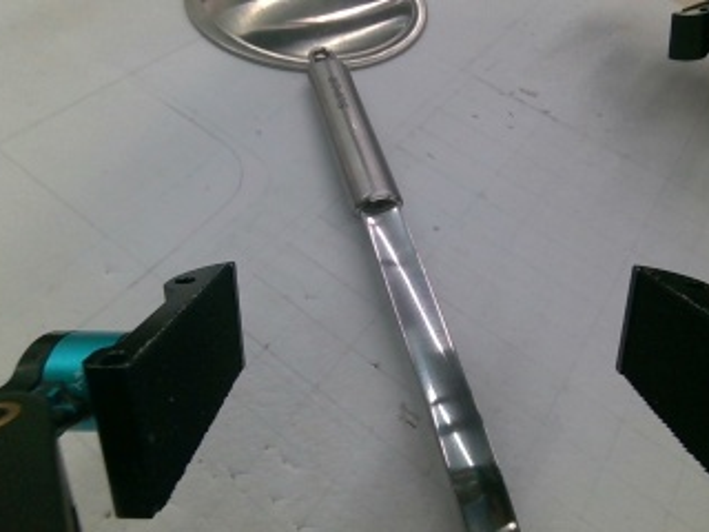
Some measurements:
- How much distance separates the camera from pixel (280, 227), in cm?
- 20.6 centimetres
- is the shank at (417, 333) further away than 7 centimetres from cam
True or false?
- true
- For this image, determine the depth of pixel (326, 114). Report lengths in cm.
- 23.1 centimetres
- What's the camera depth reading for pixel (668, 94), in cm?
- 28.1 centimetres
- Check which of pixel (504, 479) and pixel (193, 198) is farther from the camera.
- pixel (193, 198)
